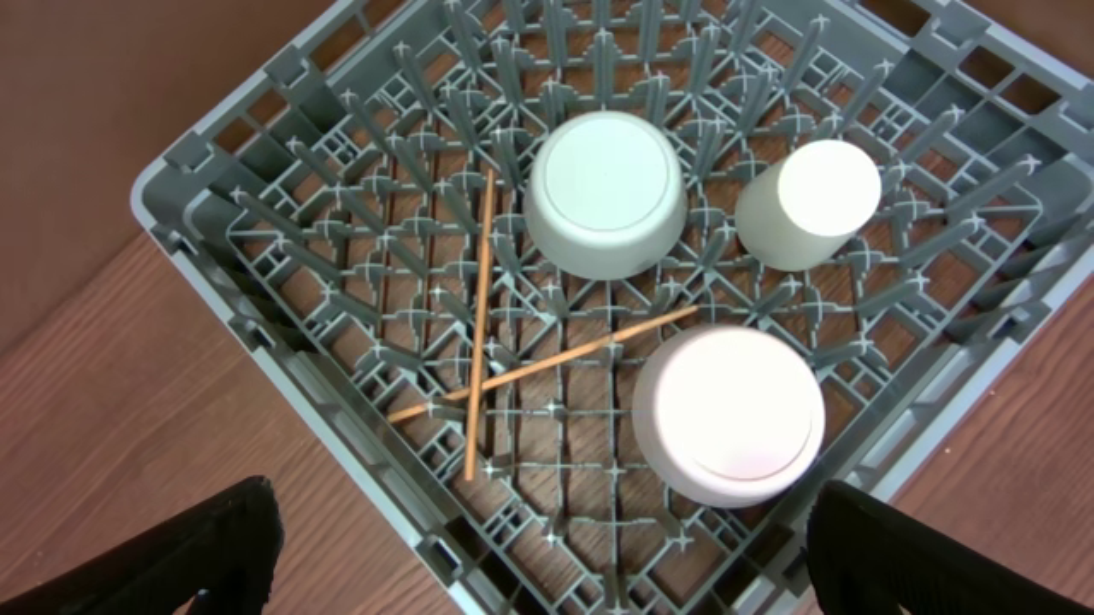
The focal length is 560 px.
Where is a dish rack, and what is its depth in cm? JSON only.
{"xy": [305, 204], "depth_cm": 46.5}
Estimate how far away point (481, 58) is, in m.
0.481
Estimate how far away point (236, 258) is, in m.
0.463
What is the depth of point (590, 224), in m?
0.355
